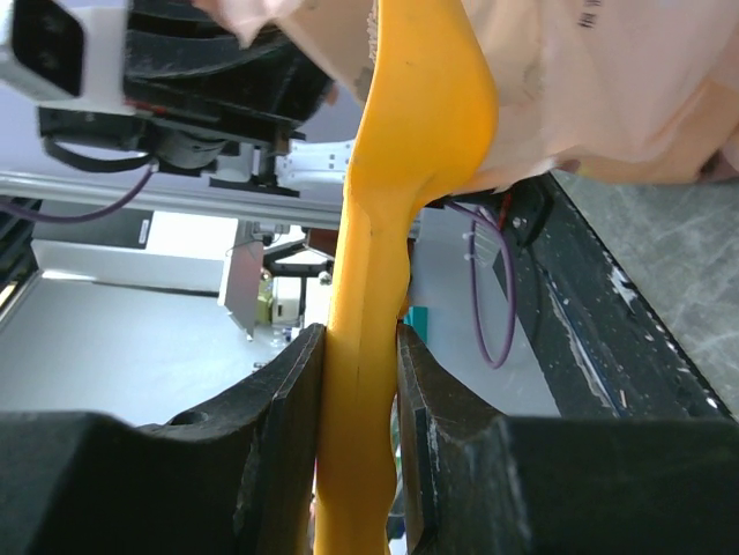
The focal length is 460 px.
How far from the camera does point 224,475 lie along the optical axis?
0.168ft

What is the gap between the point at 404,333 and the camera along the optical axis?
12.9cm

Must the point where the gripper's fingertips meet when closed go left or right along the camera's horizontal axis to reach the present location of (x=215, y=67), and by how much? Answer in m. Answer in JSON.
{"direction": "left", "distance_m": 0.077}

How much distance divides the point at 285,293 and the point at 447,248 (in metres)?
2.44

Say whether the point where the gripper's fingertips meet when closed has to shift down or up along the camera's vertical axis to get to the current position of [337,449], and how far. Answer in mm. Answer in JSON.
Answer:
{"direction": "down", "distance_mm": 28}

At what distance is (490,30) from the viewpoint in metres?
0.17

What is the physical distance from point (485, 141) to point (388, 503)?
11.1 centimetres

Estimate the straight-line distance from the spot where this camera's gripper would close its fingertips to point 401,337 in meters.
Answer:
0.03

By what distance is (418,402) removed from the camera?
82 mm

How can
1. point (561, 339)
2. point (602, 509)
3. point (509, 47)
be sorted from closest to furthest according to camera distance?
point (602, 509) → point (509, 47) → point (561, 339)

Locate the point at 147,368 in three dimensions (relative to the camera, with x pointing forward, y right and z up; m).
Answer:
(2.714, -1.391, -0.560)

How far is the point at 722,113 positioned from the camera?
17.5 centimetres

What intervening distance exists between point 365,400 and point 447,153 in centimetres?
7.9

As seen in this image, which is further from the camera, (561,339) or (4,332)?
(4,332)

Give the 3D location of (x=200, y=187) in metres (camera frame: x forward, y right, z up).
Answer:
(0.750, -0.295, 0.145)

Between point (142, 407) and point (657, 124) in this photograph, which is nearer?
point (657, 124)

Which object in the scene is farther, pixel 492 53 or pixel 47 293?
pixel 47 293

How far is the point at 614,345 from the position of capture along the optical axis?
1.009 ft

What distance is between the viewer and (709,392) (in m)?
0.24

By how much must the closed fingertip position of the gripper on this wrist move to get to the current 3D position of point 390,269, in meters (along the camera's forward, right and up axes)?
(-0.014, 0.009, 0.020)

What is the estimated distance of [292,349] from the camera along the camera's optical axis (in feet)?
0.38

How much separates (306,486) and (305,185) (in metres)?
0.51

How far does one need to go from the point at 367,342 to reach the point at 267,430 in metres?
0.06

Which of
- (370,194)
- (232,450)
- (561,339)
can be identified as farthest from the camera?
(561,339)

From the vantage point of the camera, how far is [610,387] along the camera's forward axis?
0.31m

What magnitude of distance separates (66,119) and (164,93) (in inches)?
3.79

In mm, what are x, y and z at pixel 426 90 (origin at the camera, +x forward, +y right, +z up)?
(135, 14, 55)
